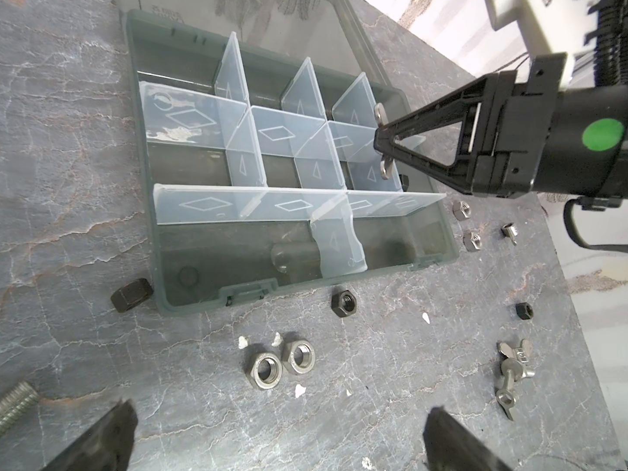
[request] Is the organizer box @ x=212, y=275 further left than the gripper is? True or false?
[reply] true
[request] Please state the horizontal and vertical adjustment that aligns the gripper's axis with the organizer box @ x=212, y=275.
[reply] 0.048m to the left / 0.026m down
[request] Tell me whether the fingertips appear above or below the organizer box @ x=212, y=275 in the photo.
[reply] below
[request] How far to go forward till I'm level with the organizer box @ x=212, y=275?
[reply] 0.131m
